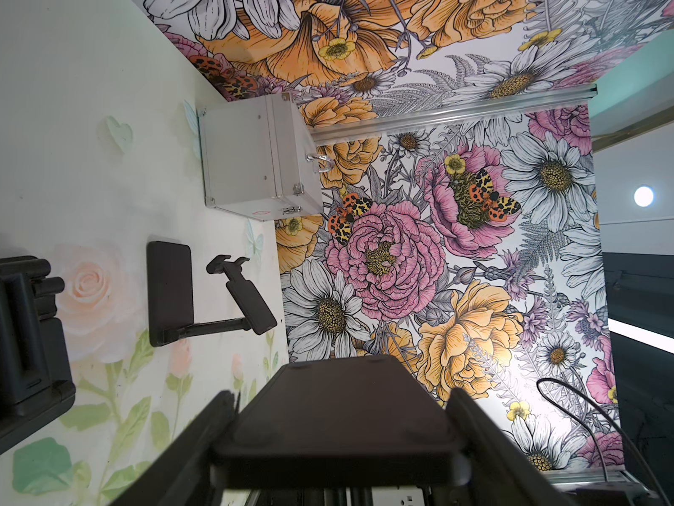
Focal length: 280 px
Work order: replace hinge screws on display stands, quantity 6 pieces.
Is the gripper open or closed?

It's hard to tell from this view.

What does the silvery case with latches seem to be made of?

It seems to be made of metal, probably aluminium.

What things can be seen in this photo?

There is a silvery case with latches, some black folding stands, a table surface with a rose print, a floral backdrop, a black cable and part of the gripper.

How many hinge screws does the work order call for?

The work order calls for 6 pieces.

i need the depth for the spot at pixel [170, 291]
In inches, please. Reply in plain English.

From the lens, the spot at pixel [170, 291] is about 14 inches away.

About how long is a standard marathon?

About 42 kilometres

